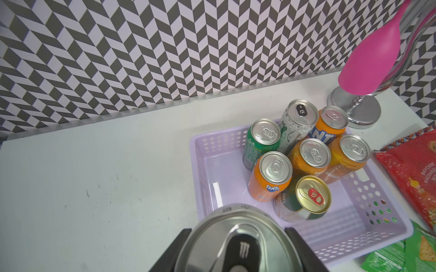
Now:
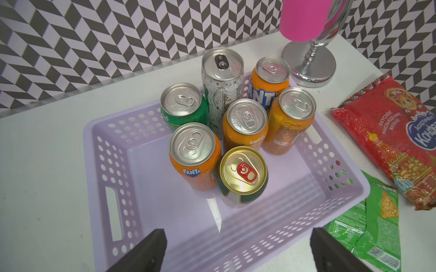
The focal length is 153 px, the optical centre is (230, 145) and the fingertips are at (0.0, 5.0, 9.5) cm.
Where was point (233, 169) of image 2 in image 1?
[305, 192]
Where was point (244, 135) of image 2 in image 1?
[311, 167]
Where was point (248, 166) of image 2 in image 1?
[316, 192]
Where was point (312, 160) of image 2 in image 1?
[356, 194]
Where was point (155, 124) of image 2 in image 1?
[230, 142]
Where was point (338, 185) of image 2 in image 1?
[380, 221]
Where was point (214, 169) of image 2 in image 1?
[285, 188]
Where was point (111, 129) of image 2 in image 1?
[202, 143]
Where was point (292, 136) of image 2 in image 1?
[345, 172]
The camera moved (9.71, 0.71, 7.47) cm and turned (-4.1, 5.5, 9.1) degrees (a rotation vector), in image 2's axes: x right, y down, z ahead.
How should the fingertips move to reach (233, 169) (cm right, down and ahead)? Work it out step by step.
Match in image 1: (305, 192)
Lens distortion: small
With the camera's turn undone = (305, 192) rotated by (4.1, -5.5, -9.1) degrees = (292, 168)
Shift in x = 292 − 233 = 59 px
Pixels from centre = 292 − 230 = 62 px
Depth = (focal length × move right − pixels from centre × move ahead) / shift = (153 × 9.71 − 62 × 7.47) / 59 = (1485.63 − 463.14) / 59 = 1022.49 / 59 = 17.3 cm
Right of the camera = (x − centre x) × depth / focal length = (233 − 230) × 17.3 / 153 = 0.3 cm
Down from the camera = (y − centre y) × depth / focal length = (169 − 145) × 17.3 / 153 = 2.7 cm
From the fingertips = (right, down, depth) − fingertips = (0.3, 2.7, 17.3) − (0.0, 5.0, 9.5) = (0.3, -2.3, 7.8) cm
Is that point where the fingertips would close? no
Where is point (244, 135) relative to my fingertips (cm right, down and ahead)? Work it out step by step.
Match in image 1: (311, 167)
Lens distortion: small
With the camera's turn undone = (311, 167) rotated by (4.1, -5.5, -9.1) degrees = (294, 144)
Shift in x = 294 − 244 = 50 px
Pixels from centre = 294 − 230 = 64 px
Depth = (focal length × move right − pixels from centre × move ahead) / shift = (153 × 9.71 − 64 × 7.47) / 50 = (1485.63 − 478.08) / 50 = 1007.55 / 50 = 20.2 cm
Right of the camera = (x − centre x) × depth / focal length = (244 − 230) × 20.2 / 153 = 1.8 cm
Down from the camera = (y − centre y) × depth / focal length = (135 − 145) × 20.2 / 153 = -1.3 cm
From the fingertips = (right, down, depth) − fingertips = (1.8, -1.3, 20.2) − (0.0, 5.0, 9.5) = (1.8, -6.3, 10.7) cm
Is that point where the fingertips would close? no
